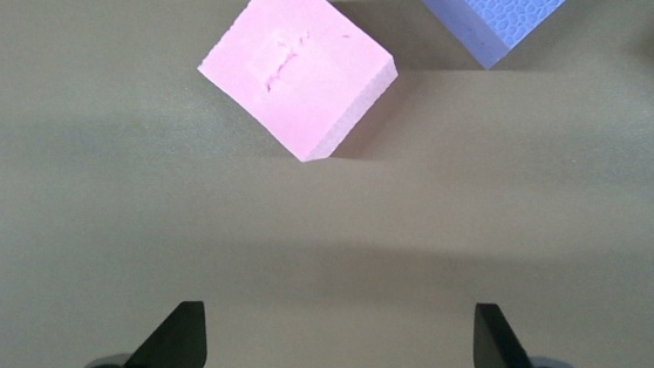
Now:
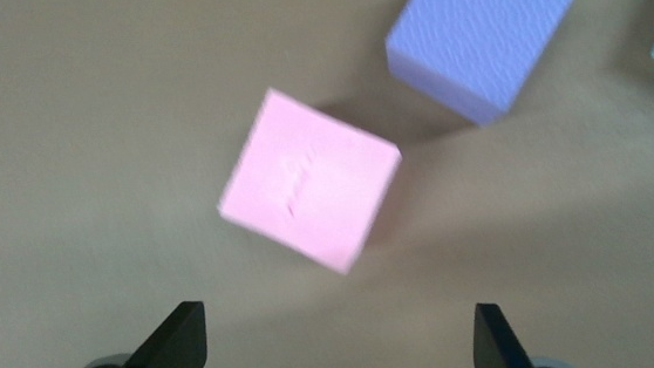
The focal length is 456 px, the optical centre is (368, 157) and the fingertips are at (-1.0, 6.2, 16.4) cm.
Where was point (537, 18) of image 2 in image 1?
out of view
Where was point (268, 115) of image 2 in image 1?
out of view
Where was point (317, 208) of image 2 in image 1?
[295, 92]
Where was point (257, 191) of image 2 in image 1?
[241, 60]
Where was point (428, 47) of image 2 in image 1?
out of view
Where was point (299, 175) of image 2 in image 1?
[286, 54]
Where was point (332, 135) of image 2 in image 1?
[329, 21]
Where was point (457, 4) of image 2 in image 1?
out of view
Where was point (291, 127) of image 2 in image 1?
[291, 2]
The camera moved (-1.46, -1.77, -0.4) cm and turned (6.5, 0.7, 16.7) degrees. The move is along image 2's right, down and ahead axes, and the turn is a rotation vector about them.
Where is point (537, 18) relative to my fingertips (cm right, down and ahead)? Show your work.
Same point in image 1: out of view, so can't triangulate
Depth by eye ≈ 19.2 cm
Right of the camera = (x − centre x) × depth / focal length = (537 − 368) × 19.2 / 456 = 7.1 cm
Down from the camera = (y − centre y) × depth / focal length = (18 − 157) × 19.2 / 456 = -5.9 cm
Offset = (right, down, depth) − fingertips = (7.1, -5.9, 19.2) − (-1.0, 6.2, 16.4) = (8.1, -12.1, 2.8) cm
Between the fingers? no
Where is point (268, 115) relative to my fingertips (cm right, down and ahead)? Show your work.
Same point in image 1: out of view, so can't triangulate
Depth by eye ≈ 20.2 cm
Right of the camera = (x − centre x) × depth / focal length = (268 − 368) × 20.2 / 456 = -4.4 cm
Down from the camera = (y − centre y) × depth / focal length = (115 − 157) × 20.2 / 456 = -1.9 cm
Offset = (right, down, depth) − fingertips = (-4.4, -1.9, 20.2) − (-1.0, 6.2, 16.4) = (-3.4, -8.1, 3.8) cm
Between the fingers? no
